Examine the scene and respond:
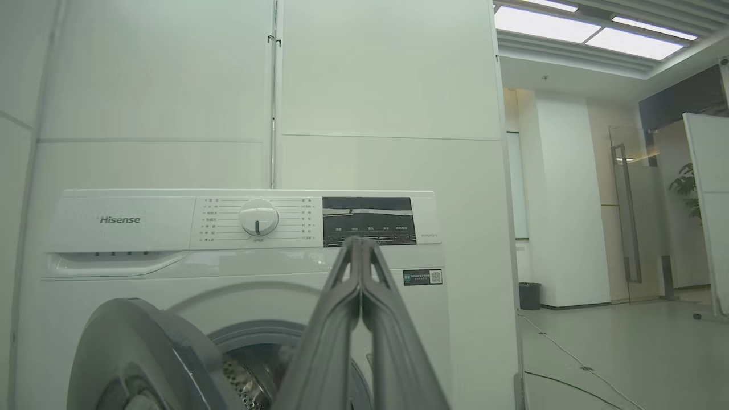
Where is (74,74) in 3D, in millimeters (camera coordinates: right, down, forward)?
(-905, -402, 841)

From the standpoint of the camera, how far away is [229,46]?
0.918m

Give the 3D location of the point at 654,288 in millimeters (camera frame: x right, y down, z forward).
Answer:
(3119, 921, 2840)

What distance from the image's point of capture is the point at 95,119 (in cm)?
84.0

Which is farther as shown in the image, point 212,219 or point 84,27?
point 84,27

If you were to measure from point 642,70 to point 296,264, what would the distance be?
13.170ft

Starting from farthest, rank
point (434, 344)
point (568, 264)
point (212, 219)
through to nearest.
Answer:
1. point (568, 264)
2. point (434, 344)
3. point (212, 219)

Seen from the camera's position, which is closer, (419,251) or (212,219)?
(212,219)

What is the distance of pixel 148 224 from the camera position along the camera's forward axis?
32.8 cm

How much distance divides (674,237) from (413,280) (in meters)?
4.196

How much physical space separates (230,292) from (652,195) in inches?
166.65

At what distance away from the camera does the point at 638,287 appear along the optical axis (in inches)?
111.00

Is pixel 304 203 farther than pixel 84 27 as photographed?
No

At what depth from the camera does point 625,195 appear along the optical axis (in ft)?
9.463

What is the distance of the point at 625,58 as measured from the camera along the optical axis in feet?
8.801

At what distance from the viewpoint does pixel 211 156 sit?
89.1cm

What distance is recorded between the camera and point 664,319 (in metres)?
2.270

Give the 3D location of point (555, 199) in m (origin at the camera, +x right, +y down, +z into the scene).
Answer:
(1.916, -0.018, 2.750)

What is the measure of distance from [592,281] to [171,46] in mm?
3725

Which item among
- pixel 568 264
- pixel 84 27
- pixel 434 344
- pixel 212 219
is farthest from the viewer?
pixel 568 264

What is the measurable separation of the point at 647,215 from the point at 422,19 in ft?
11.416

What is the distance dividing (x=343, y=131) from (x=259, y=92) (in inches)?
11.79

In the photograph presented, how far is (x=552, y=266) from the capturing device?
2.734 m
